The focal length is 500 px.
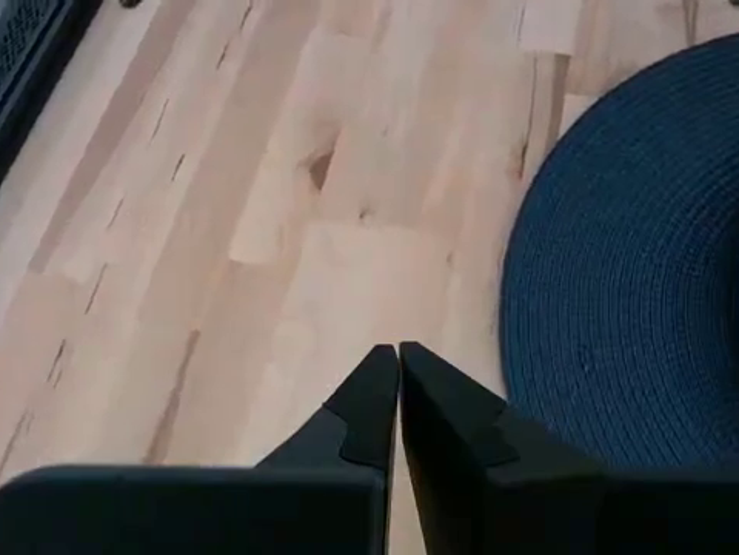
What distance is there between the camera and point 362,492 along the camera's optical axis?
1.33 inches

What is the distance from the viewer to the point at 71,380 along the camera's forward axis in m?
0.28

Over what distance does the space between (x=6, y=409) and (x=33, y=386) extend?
0.02m

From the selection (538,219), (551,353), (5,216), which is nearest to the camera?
(551,353)

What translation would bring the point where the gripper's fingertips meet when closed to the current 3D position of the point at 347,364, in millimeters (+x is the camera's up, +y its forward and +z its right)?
(-26, 157, -18)

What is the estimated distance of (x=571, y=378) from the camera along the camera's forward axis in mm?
247

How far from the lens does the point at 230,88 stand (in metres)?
0.34

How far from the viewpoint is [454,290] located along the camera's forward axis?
274mm

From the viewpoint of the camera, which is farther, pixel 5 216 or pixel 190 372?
pixel 5 216

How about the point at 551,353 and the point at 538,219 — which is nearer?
the point at 551,353

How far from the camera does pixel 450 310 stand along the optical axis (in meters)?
0.27

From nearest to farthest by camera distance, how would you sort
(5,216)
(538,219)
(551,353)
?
(551,353)
(538,219)
(5,216)

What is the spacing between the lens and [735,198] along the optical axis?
27.3cm

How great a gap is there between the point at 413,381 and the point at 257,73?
31.7cm

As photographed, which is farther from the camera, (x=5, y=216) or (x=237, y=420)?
(x=5, y=216)

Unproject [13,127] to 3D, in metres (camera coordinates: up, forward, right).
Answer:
(0.106, 0.341, -0.252)

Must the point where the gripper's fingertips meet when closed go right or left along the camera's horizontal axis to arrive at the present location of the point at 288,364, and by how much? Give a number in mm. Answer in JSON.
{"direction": "left", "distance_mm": 50}

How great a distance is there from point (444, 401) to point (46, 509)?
0.06m

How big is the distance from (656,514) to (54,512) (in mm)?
42

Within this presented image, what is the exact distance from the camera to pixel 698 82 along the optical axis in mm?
300

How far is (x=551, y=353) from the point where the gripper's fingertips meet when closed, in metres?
0.17

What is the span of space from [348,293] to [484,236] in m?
0.08

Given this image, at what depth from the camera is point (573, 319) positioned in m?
0.26

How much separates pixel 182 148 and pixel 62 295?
4.75 inches

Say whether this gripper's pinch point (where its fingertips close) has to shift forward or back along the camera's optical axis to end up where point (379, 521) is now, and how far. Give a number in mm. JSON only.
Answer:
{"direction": "back", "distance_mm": 72}

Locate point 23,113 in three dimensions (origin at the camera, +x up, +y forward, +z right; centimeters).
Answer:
(11.8, 34.7, -24.8)

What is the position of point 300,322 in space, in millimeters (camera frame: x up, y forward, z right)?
(-25, 278, -38)
